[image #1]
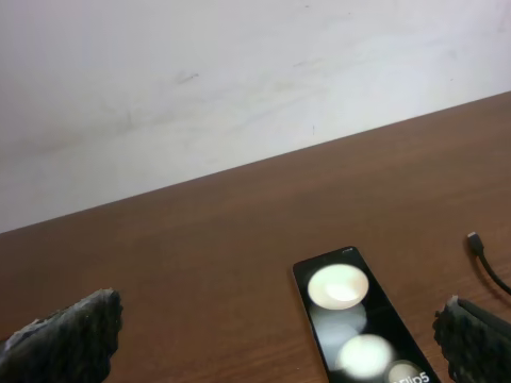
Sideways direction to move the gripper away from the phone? left
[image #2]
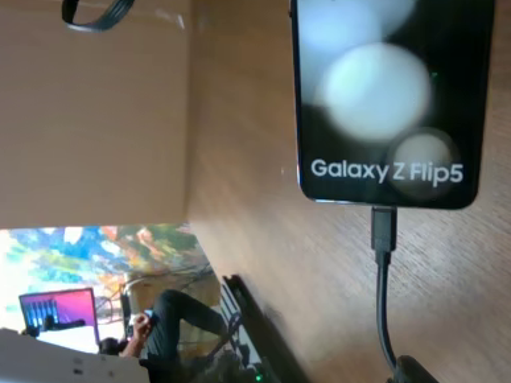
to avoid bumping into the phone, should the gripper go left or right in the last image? left
